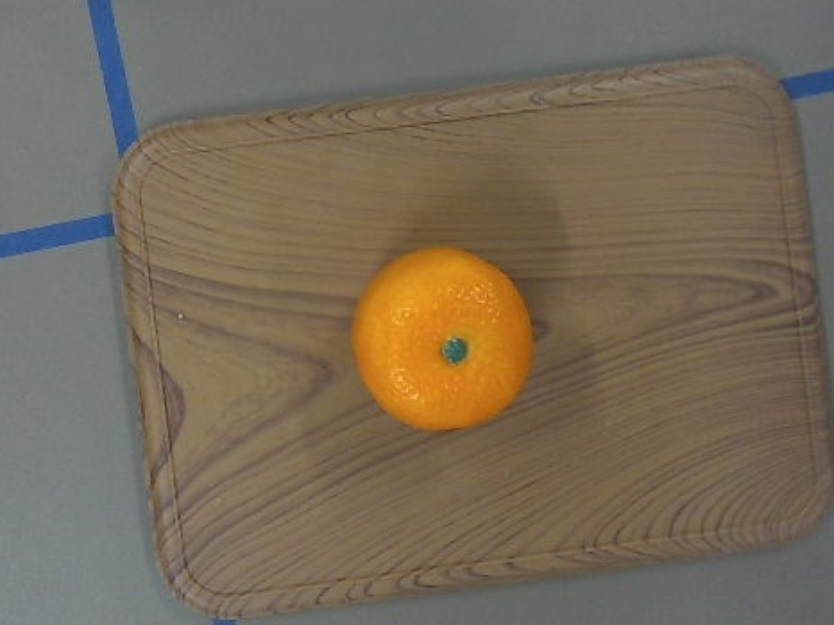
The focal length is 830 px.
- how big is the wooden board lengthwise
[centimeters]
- around 29.7 cm
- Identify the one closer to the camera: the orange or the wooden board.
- That's the orange.
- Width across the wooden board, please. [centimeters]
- Around 21.2 cm, I'd say.
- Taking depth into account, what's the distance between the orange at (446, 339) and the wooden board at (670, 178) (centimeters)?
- Straight line: 13.2 cm.
